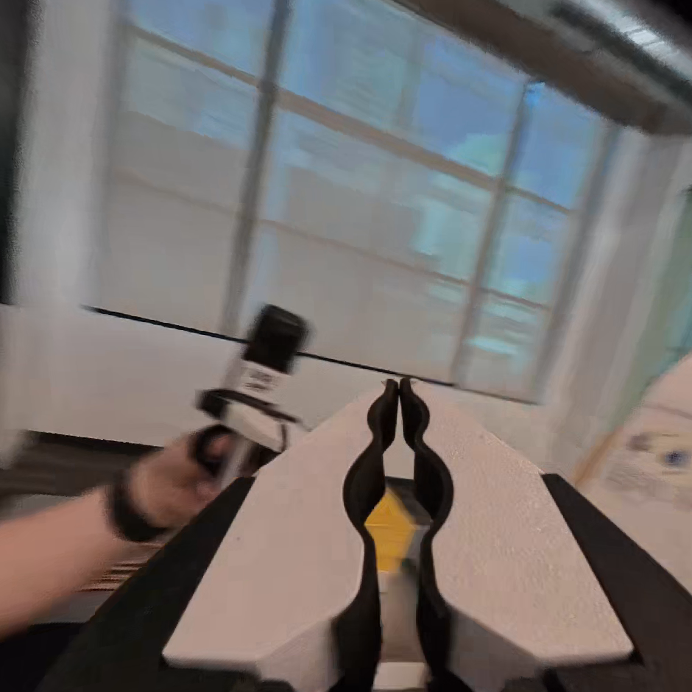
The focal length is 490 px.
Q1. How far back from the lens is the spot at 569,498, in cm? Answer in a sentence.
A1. The distance from the camera to the spot at 569,498 is 8.2 centimeters.

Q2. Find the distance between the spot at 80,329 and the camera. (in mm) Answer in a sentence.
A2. The range from the camera to the spot at 80,329 is 2841 millimeters.

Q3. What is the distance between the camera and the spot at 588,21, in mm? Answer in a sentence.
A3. The spot at 588,21 is at a depth of 2532 millimeters.

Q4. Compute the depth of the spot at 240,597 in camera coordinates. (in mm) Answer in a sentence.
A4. The spot at 240,597 sits 69 millimeters from the camera.

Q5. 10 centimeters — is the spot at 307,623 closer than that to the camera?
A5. Yes.

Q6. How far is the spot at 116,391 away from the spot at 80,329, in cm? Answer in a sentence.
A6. As the crow flies, the spot at 116,391 to the spot at 80,329 is 36.1 centimeters.

